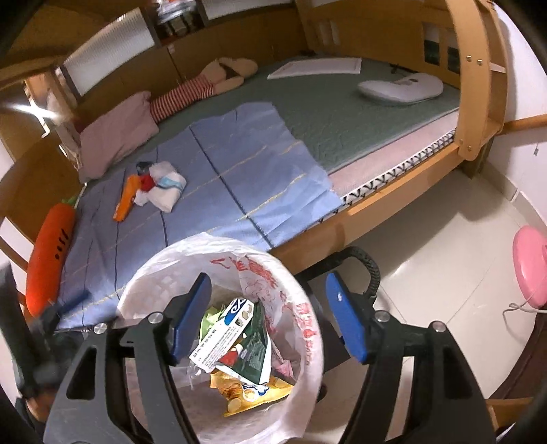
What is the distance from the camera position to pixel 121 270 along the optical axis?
0.37 meters

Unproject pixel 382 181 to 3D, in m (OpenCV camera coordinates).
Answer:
(0.215, -0.079, 0.363)

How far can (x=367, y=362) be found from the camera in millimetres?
61

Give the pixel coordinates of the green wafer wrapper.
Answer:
(256,352)

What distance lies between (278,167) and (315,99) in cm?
38.5

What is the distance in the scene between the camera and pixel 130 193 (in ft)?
1.65

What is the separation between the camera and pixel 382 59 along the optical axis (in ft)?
2.65

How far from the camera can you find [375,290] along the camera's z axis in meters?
0.35

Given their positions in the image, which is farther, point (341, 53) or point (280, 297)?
point (341, 53)

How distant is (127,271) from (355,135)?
1.959ft

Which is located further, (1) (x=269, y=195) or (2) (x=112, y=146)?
(2) (x=112, y=146)

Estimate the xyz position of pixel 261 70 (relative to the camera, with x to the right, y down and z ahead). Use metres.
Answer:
(-0.067, -1.026, 1.157)

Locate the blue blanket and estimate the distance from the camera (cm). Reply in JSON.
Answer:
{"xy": [239, 178], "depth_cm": 44.0}

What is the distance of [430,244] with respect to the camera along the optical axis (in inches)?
22.54

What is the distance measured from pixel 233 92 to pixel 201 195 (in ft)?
2.60

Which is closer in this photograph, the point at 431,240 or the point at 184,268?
the point at 184,268

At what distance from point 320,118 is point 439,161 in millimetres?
343

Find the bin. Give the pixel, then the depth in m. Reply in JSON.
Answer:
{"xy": [309, 344], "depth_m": 0.157}

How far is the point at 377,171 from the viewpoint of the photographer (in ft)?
1.22

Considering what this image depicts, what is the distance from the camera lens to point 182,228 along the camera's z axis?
1.292 feet
